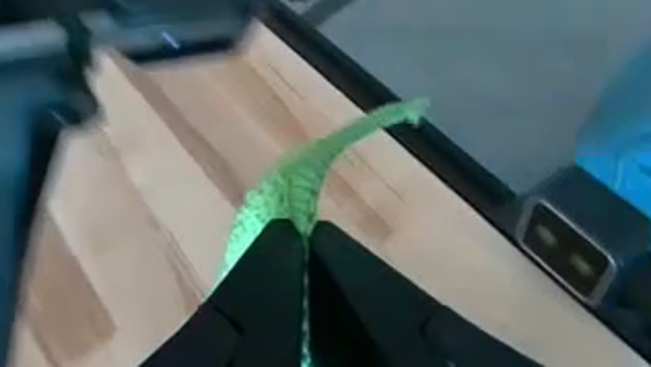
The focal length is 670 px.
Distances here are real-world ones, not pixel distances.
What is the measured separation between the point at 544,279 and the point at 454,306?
0.144 feet

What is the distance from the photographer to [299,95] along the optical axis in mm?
407

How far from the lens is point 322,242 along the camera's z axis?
9.6cm

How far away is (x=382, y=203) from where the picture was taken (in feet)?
1.18

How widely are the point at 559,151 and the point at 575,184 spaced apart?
1.05 metres

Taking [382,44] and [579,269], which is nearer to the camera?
[579,269]

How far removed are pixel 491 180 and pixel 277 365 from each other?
31.1 centimetres

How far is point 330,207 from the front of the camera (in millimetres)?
365

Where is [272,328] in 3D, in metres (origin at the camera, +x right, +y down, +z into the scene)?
(-0.006, 0.015, 0.070)

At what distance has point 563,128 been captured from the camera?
131.5cm

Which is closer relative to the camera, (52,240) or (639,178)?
(52,240)

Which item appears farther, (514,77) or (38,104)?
(514,77)

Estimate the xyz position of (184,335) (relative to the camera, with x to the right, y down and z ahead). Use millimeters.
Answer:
(-14, 15, 67)

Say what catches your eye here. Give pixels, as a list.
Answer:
- green strip [297,203]

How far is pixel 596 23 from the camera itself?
4.715ft

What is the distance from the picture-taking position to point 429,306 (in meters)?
0.08

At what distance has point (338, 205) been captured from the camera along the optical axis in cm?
36.4

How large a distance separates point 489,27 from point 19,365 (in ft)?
4.32
